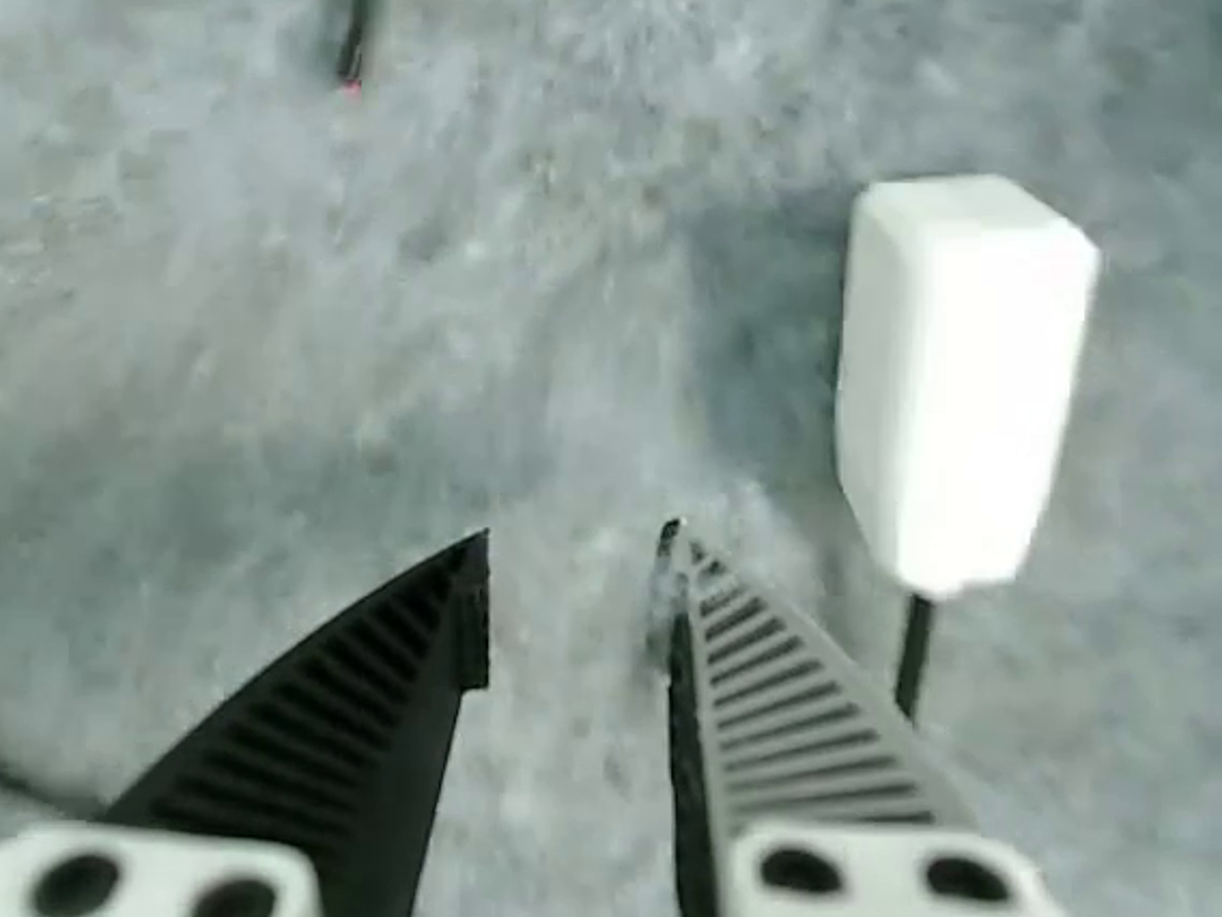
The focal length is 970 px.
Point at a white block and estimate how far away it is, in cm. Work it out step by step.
Position in the image: (964, 382)
Opposite edges: (837, 372), (1070, 399)
Span in the image = √((1070 − 837)² + (399 − 372)²) = 235 px
Actual span ≈ 3.0 cm
Distance = focal length × actual span / span in the image = 970 × 3.0 / 235 = 12.4 cm
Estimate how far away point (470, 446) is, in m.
0.15
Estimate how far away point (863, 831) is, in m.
0.08
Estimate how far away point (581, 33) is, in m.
0.13
